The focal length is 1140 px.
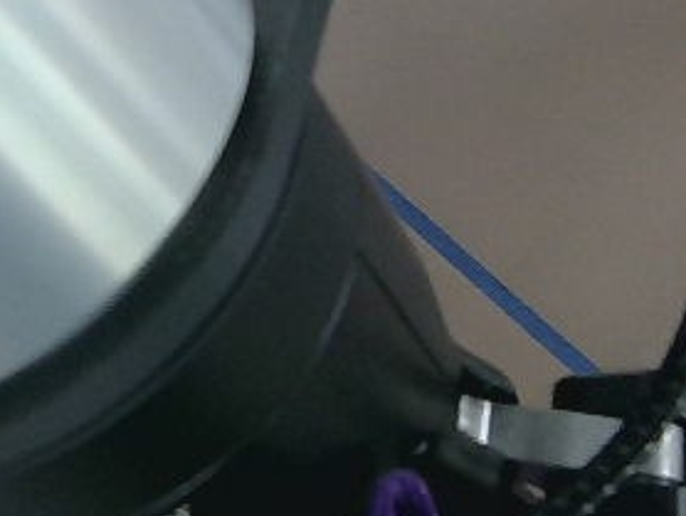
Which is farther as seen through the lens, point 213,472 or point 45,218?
point 213,472

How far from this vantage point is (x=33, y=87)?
0.375 ft

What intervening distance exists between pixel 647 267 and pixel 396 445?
37.3cm

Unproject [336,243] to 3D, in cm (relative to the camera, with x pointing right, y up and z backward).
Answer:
(-0.1, 0.2, -16.3)

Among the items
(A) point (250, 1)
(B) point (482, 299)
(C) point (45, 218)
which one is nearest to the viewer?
(C) point (45, 218)

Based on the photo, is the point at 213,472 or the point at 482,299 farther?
the point at 482,299

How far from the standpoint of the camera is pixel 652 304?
21.09 inches

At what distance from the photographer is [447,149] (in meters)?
0.58

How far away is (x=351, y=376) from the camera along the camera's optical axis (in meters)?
0.18

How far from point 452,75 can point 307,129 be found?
1.507 ft

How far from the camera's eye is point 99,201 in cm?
12.5

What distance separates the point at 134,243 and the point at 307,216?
30 mm

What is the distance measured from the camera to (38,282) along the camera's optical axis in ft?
0.41

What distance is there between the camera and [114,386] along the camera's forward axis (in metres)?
0.14

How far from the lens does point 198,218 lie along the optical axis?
137 mm

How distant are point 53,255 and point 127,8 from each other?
0.03 meters

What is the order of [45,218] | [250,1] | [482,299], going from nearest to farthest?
[45,218] → [250,1] → [482,299]

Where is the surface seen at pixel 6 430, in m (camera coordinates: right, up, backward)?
(-0.040, -0.020, -0.136)

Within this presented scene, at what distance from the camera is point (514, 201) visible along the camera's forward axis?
0.57 m

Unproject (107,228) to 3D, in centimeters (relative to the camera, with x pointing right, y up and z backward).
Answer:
(-2.6, 0.3, -12.7)

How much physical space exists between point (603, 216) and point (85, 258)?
0.46 m

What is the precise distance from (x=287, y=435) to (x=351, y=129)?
433mm
